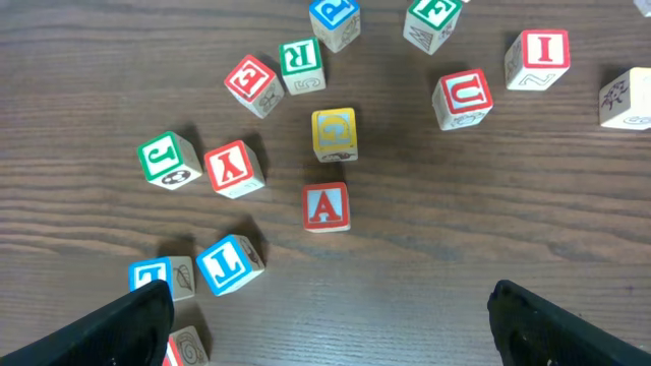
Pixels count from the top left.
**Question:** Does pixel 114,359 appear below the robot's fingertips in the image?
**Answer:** Yes.

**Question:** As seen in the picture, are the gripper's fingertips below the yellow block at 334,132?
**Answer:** Yes.

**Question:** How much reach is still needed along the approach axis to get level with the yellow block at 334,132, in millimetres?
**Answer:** The along-axis distance from the fingertips to the yellow block at 334,132 works out to 151 mm.

